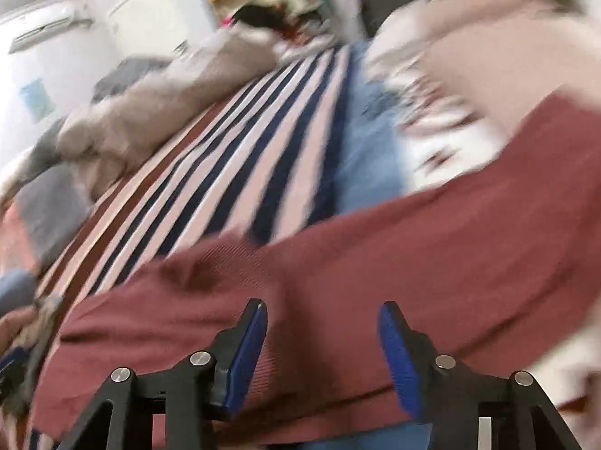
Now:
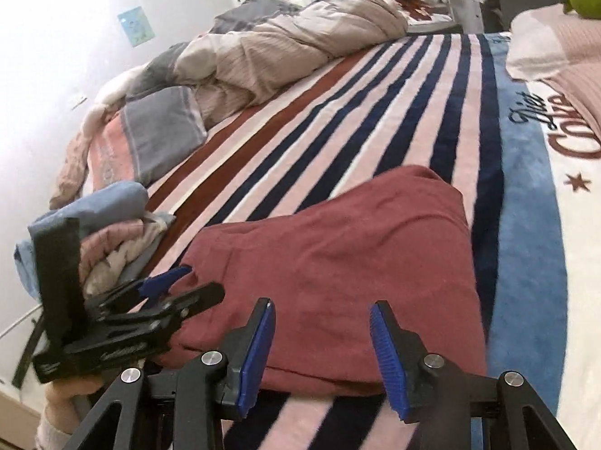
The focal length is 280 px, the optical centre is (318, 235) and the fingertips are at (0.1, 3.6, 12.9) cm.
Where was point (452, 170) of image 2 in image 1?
[283, 192]
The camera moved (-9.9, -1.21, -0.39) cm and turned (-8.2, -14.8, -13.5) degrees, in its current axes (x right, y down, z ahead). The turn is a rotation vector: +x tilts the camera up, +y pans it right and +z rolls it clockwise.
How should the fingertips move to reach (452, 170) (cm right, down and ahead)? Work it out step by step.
Same point in image 1: (283, 192)
Lens distortion: too large to triangulate
Depth by eye ≈ 29.7 cm
Right of the camera ≈ 15.8 cm
Down from the camera ≈ -7.7 cm
From the fingertips = (right, down, depth) − fingertips = (15.8, -7.7, 29.7) − (0.1, 3.6, 12.9) = (15.7, -11.3, 16.8) cm
Would the fingertips close on that exact spot? no
